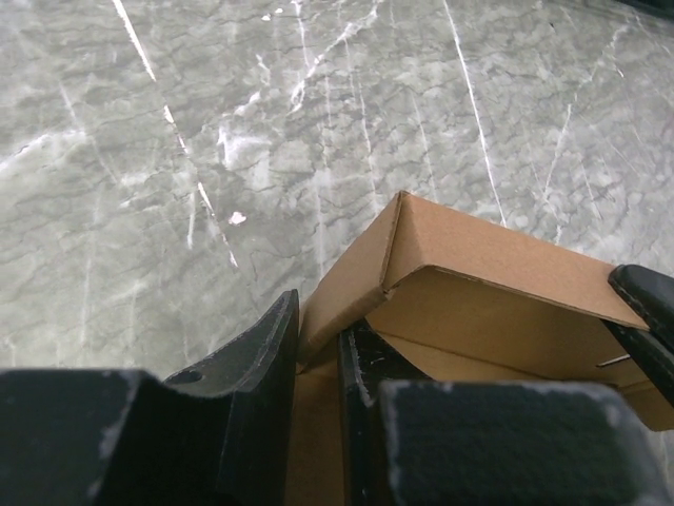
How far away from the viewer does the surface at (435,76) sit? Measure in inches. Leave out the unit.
10
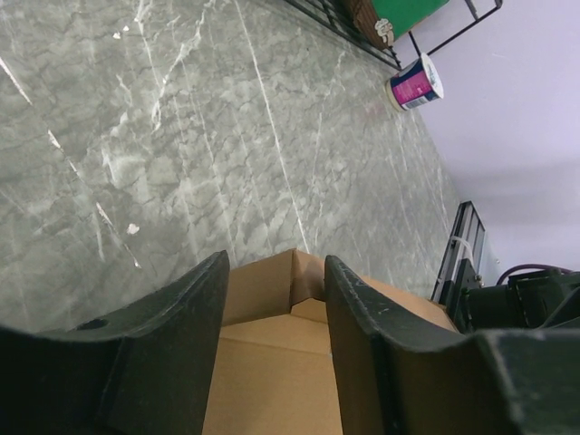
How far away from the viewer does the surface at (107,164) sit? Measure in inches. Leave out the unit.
7
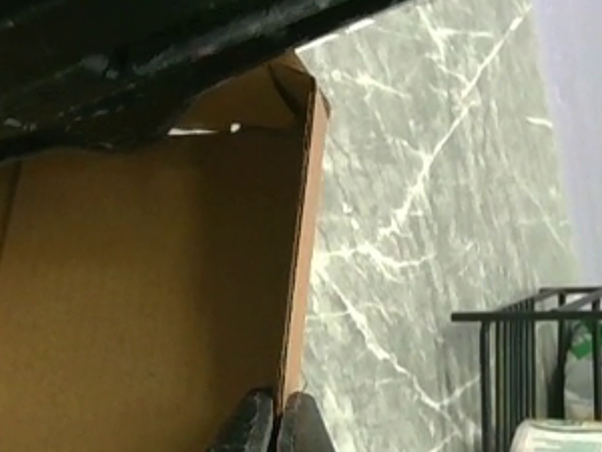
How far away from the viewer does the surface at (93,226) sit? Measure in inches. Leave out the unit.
7
